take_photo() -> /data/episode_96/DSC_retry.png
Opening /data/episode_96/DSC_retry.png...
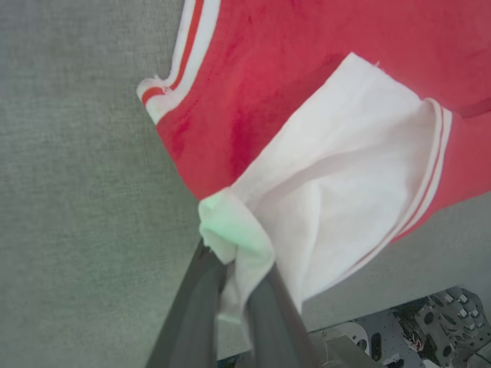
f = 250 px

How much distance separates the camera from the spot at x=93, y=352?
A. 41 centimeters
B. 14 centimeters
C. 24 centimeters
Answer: B. 14 centimeters
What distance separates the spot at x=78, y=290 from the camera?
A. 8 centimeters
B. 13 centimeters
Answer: B. 13 centimeters
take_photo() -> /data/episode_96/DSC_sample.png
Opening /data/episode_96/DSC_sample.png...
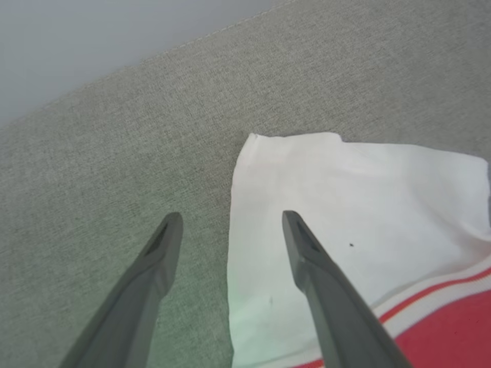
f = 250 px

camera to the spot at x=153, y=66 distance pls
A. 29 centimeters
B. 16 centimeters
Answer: B. 16 centimeters
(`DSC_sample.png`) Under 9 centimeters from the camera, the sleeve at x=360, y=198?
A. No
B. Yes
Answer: A. No
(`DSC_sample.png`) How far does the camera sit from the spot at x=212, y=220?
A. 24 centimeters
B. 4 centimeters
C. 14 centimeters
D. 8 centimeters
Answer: C. 14 centimeters
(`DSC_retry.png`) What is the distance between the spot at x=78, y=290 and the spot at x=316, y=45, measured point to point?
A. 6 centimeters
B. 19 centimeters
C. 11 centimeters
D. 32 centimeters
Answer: B. 19 centimeters
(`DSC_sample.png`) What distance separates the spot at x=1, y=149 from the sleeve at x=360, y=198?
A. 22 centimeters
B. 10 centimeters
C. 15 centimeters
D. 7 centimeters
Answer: A. 22 centimeters
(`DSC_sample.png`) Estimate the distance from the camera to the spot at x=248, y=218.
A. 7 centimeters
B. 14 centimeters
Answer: B. 14 centimeters
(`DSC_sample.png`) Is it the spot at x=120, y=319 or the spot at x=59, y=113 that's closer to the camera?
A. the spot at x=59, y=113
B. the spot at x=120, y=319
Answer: B. the spot at x=120, y=319
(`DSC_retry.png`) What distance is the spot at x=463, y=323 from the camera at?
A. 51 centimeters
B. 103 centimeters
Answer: A. 51 centimeters
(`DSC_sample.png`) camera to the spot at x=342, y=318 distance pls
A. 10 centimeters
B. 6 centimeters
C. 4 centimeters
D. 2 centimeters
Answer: B. 6 centimeters
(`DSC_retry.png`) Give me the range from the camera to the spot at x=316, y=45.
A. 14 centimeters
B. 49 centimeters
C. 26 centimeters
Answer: A. 14 centimeters
